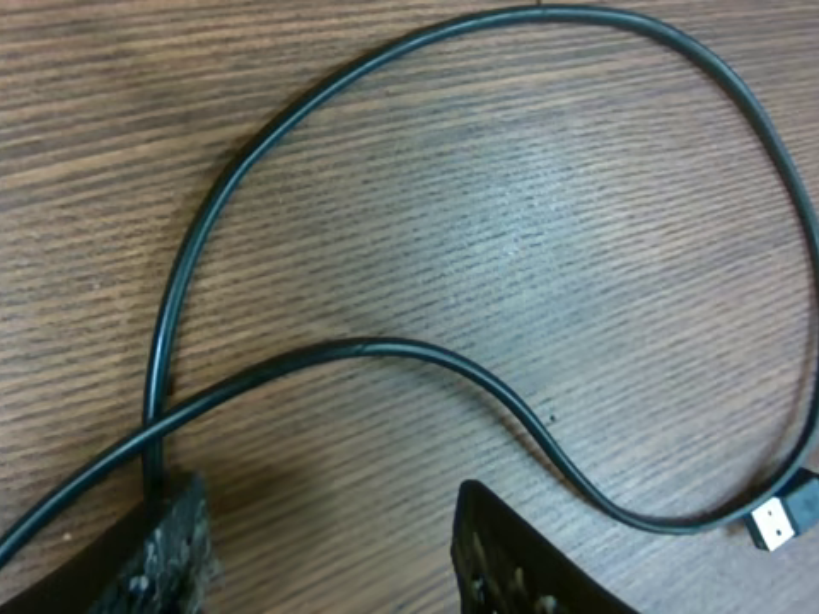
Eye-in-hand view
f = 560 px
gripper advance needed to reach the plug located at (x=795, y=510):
5.4 cm.
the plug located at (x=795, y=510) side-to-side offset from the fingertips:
Right 14.3 cm.
